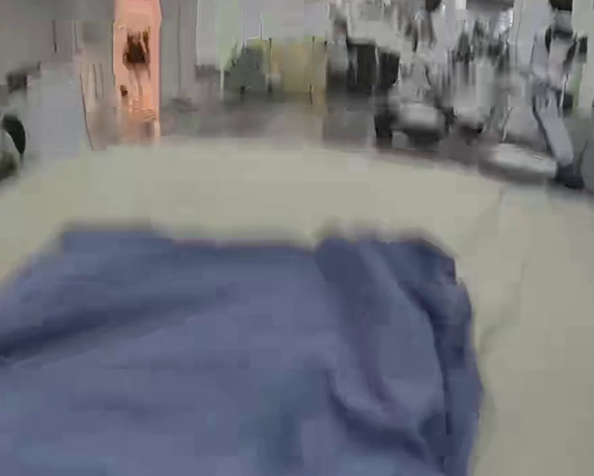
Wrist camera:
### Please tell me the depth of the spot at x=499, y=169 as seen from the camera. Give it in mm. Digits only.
2243

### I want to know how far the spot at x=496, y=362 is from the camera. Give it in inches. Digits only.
12.9

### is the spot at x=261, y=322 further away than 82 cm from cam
No

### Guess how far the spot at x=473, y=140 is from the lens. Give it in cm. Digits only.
441.3

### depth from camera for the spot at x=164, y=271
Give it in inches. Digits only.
18.9

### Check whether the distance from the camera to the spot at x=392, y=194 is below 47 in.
Yes

